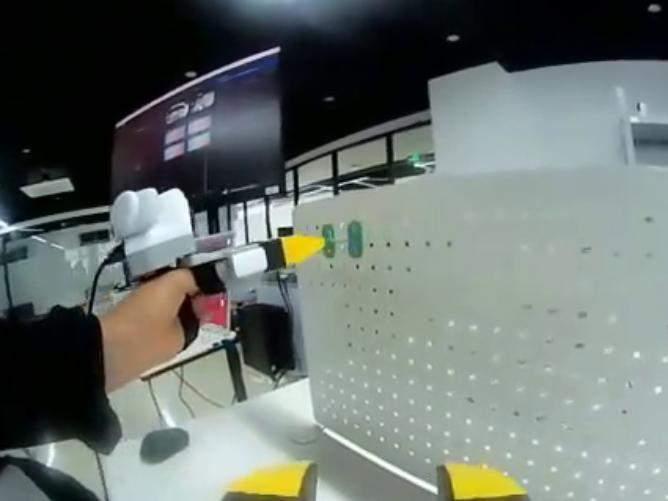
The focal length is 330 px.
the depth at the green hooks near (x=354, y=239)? It's 15.8in away.
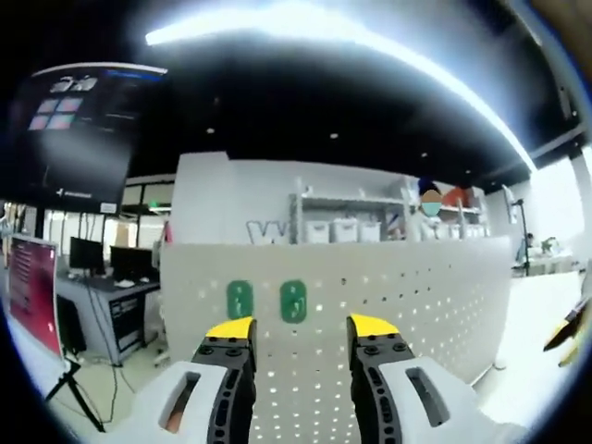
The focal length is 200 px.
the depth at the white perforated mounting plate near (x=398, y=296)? It's 7.9in away.
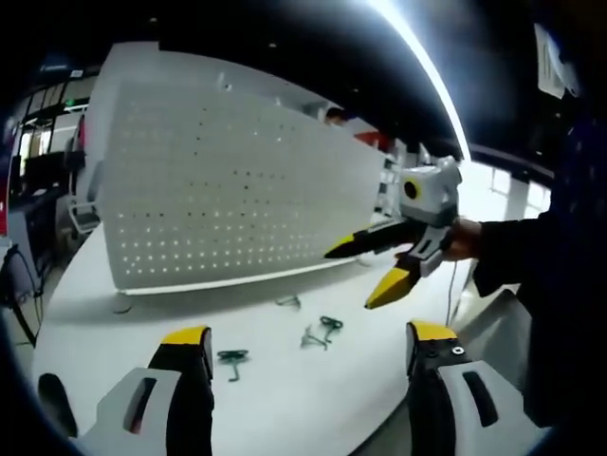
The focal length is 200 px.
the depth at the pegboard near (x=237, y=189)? It's 13.7in away.
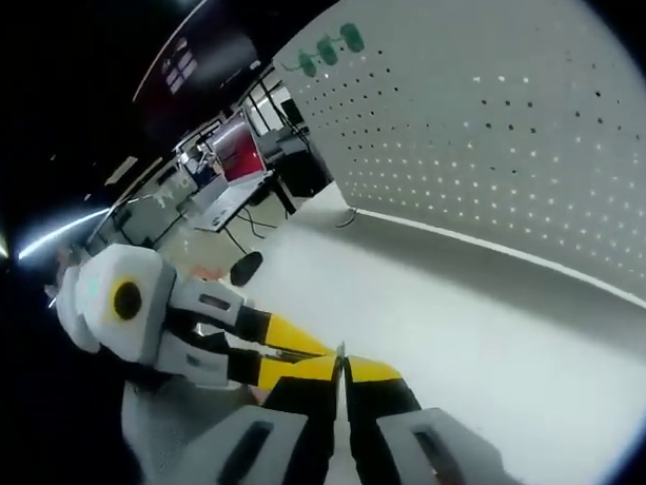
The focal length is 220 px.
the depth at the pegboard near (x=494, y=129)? It's 6.1in away.
